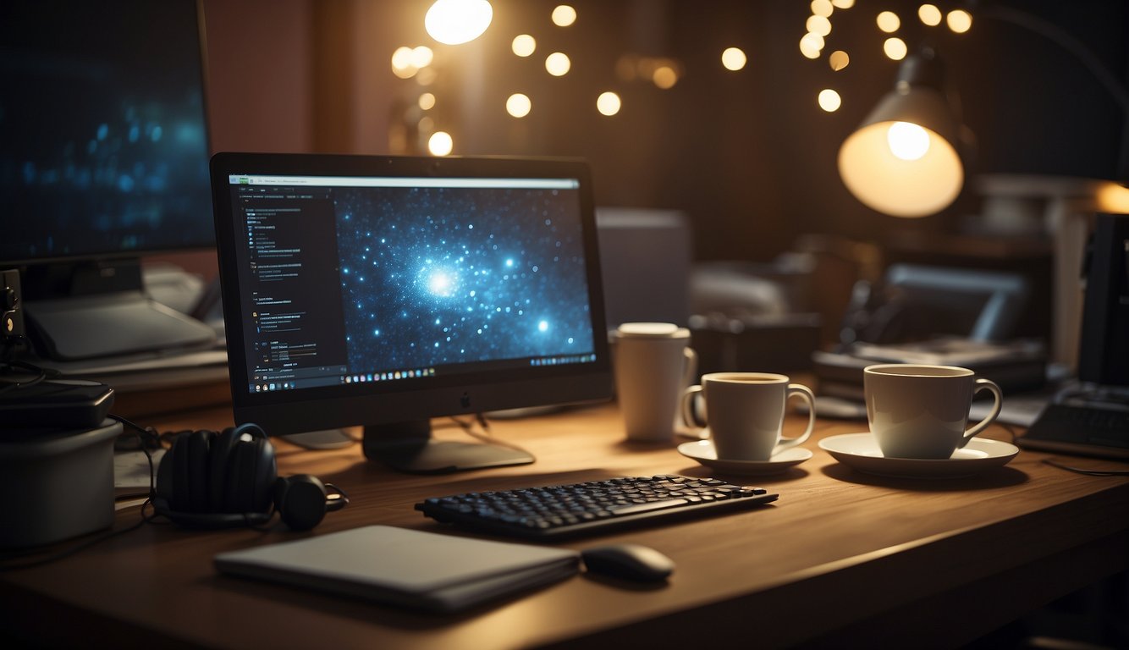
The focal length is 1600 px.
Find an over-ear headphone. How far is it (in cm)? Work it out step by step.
Pixel: (236, 484)
Edge pixels: (157, 470), (347, 503)
Size in pixels = √((347 − 157)² + (503 − 470)²) = 193 px
Physical size ≈ 15.5 cm
Distance = focal length × physical size ÷ size in pixels = 1600 × 15.5 ÷ 193 = 128.5 cm
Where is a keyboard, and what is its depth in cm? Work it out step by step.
Pixel: (592, 504)
Edge pixels: (415, 508), (778, 494)
Size in pixels = √((778 − 415)² + (508 − 494)²) = 363 px
Physical size ≈ 29.5 cm
Distance = focal length × physical size ÷ size in pixels = 1600 × 29.5 ÷ 363 = 130.0 cm
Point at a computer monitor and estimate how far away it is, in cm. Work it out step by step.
Pixel: (409, 296)
Edge pixels: (223, 283), (602, 310)
Size in pixels = √((602 − 223)² + (310 − 283)²) = 380 px
Physical size ≈ 35.8 cm
Distance = focal length × physical size ÷ size in pixels = 1600 × 35.8 ÷ 380 = 150.7 cm
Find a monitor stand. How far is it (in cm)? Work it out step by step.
Pixel: (430, 452)
Edge pixels: (362, 443), (531, 460)
Size in pixels = √((531 − 362)² + (460 − 443)²) = 170 px
Physical size ≈ 16.6 cm
Distance = focal length × physical size ÷ size in pixels = 1600 × 16.6 ÷ 170 = 156.2 cm
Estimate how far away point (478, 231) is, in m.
1.556
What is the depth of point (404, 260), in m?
1.508
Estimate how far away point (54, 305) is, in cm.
163.7
